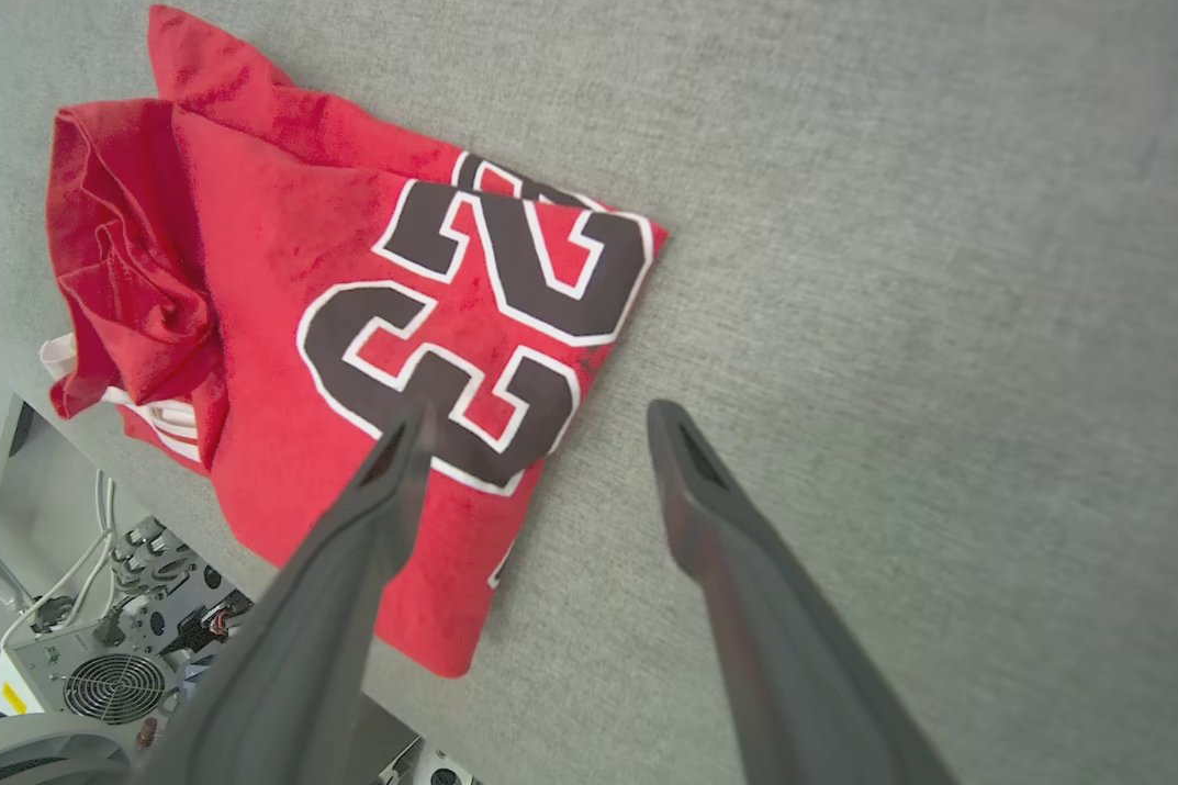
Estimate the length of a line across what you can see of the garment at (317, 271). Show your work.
True size ≈ 14.5 cm
Endpoints: (216, 491), (387, 123)
Size in pixels = √((387 − 216)² + (491 − 123)²) = 406 px
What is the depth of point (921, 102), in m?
0.13
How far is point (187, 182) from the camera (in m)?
0.19
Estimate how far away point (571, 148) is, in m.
0.17
